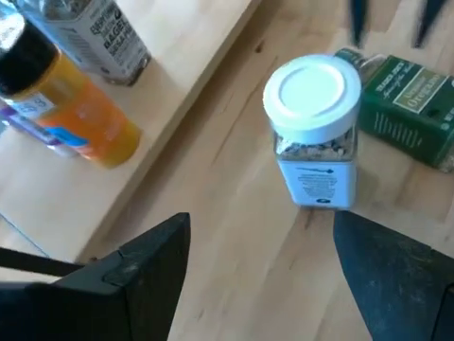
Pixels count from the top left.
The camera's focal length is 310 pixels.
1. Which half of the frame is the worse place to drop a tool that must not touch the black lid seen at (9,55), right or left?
left
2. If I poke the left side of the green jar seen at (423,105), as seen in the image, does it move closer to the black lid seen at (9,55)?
no
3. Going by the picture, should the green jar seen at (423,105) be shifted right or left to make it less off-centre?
left
